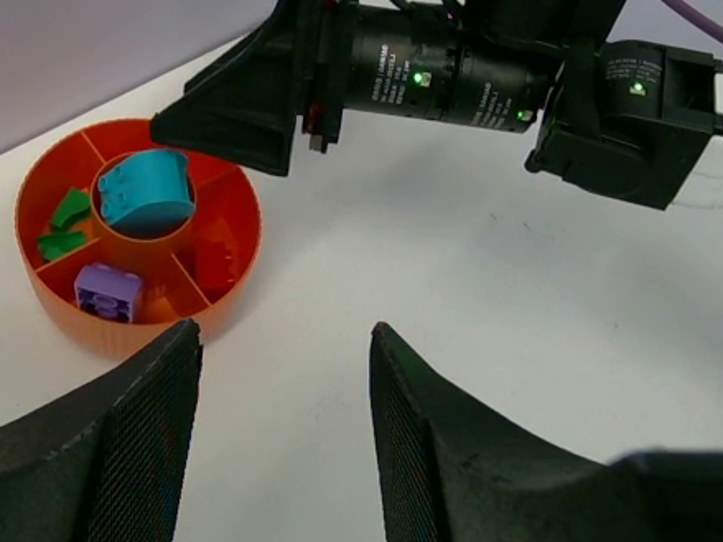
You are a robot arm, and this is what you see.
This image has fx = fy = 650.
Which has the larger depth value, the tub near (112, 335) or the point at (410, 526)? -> tub near (112, 335)
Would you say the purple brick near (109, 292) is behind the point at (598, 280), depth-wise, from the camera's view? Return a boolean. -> False
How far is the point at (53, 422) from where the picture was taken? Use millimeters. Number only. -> 84
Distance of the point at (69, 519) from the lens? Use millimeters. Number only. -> 70
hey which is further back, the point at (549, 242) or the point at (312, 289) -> point at (549, 242)
